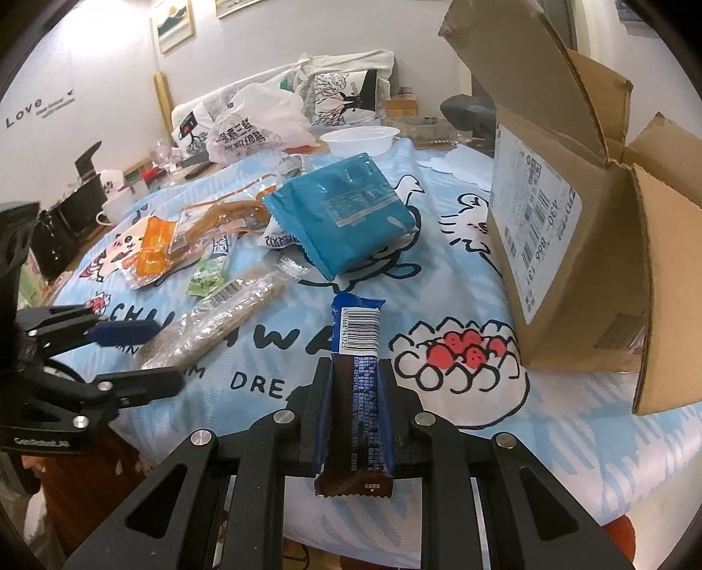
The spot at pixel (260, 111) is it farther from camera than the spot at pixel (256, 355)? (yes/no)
yes
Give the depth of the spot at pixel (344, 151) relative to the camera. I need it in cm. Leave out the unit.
40.2
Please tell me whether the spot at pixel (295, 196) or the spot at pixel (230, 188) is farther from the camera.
spot at pixel (230, 188)
